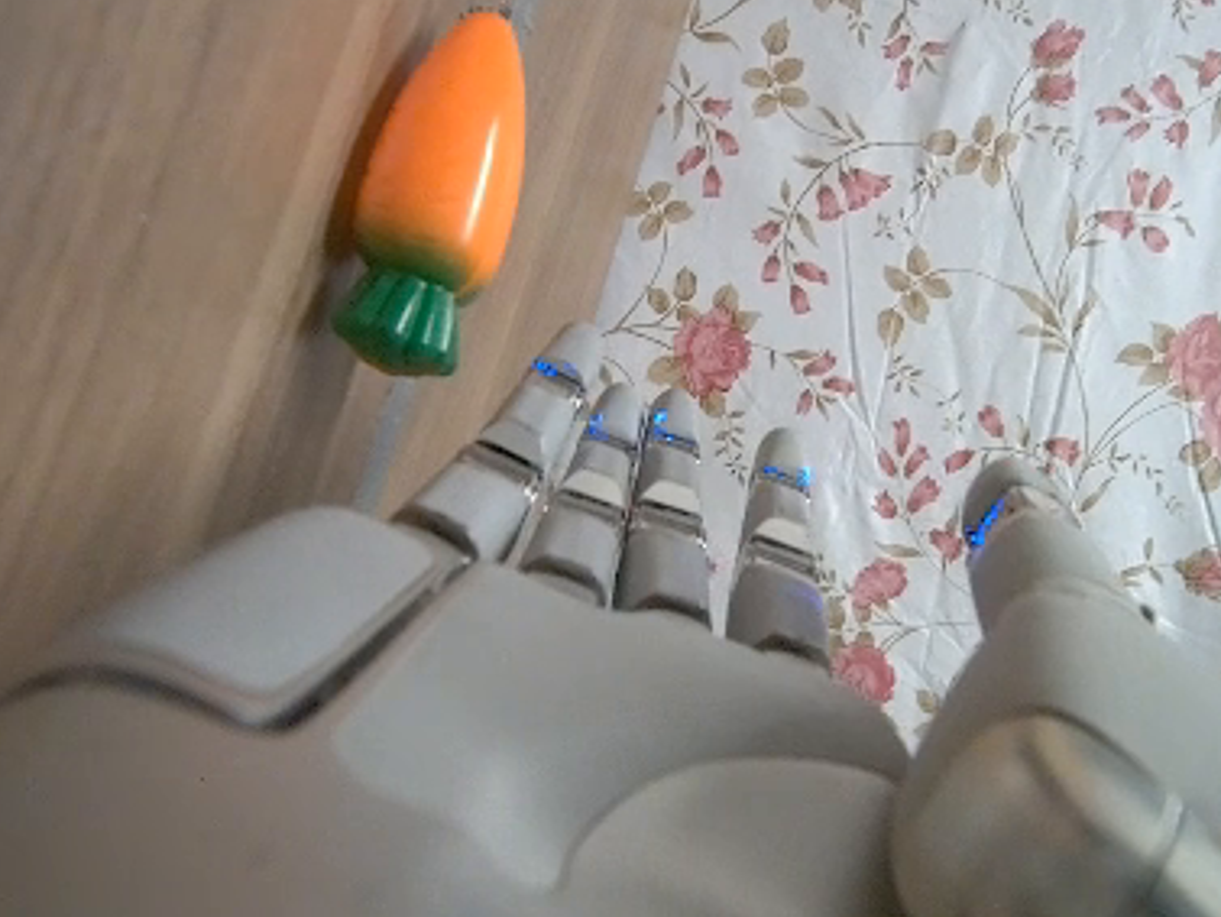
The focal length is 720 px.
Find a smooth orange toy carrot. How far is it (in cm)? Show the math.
Location: (435, 199)
Edge pixels: (381, 369), (499, 15)
Apparent size = √((499 - 381)² + (369 - 15)²) = 373 px
Actual size ≈ 9.3 cm
Depth = focal length · actual size / apparent size = 720 · 9.3 / 373 = 18.0 cm
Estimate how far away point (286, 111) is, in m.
0.154
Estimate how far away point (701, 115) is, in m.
0.535
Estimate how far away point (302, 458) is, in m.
0.198
